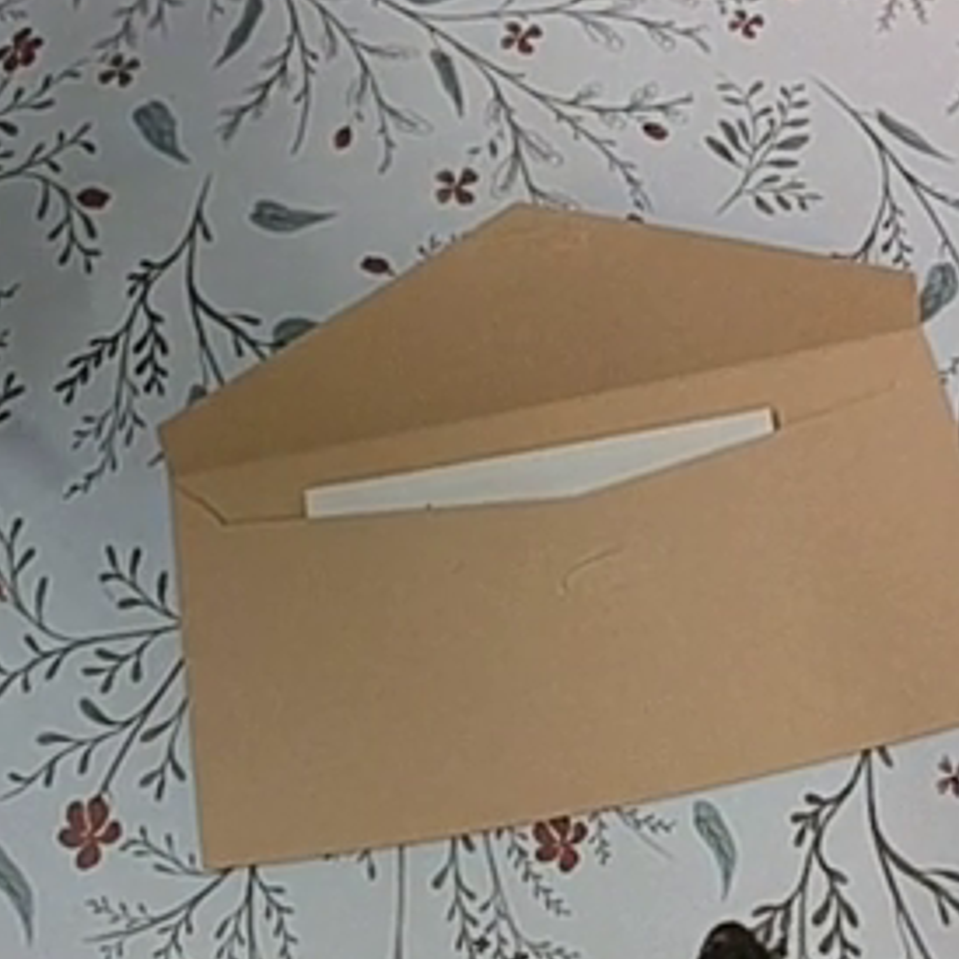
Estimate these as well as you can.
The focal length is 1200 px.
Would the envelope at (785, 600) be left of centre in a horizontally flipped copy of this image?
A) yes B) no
A)
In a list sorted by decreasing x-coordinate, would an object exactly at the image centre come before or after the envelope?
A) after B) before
A)
